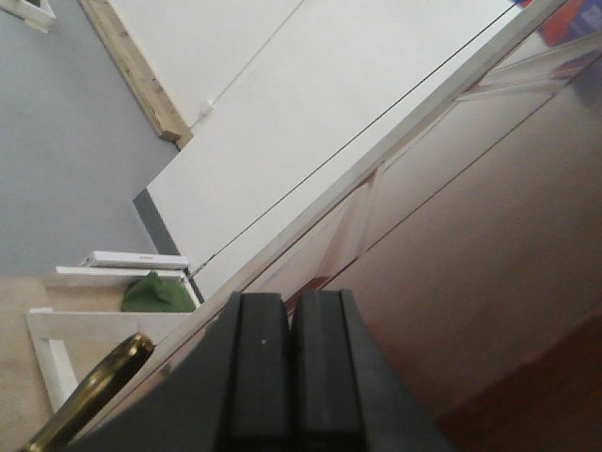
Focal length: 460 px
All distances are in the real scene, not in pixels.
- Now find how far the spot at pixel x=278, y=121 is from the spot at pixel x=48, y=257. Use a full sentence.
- The Euclidean distance from the spot at pixel x=48, y=257 to the spot at pixel x=278, y=121 measures 3.3 feet.
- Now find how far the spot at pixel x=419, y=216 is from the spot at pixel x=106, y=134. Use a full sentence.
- The Euclidean distance from the spot at pixel x=106, y=134 to the spot at pixel x=419, y=216 measures 8.3 feet.
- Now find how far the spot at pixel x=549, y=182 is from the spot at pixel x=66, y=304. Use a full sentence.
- The Euclidean distance from the spot at pixel x=66, y=304 to the spot at pixel x=549, y=182 measures 6.2 feet.
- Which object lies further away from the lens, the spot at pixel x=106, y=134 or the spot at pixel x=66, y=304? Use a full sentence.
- Ranking the spot at pixel x=106, y=134 and the spot at pixel x=66, y=304 by depth, the farther comes out as the spot at pixel x=106, y=134.
